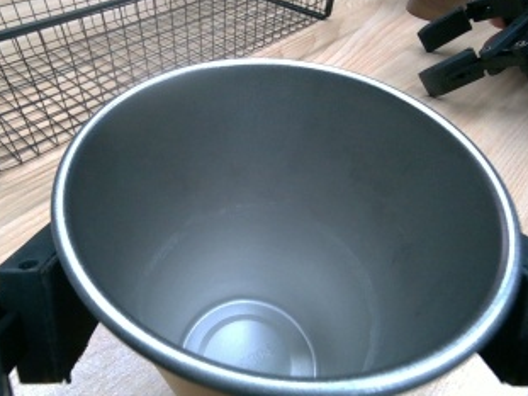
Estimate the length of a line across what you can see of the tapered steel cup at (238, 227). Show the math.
True size ≈ 7.3 cm
Edges: (53, 227), (518, 227)
Size in the image = 518 − 53 = 465 px
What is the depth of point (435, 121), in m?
0.075
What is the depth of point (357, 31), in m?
0.383
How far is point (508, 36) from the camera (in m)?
0.251
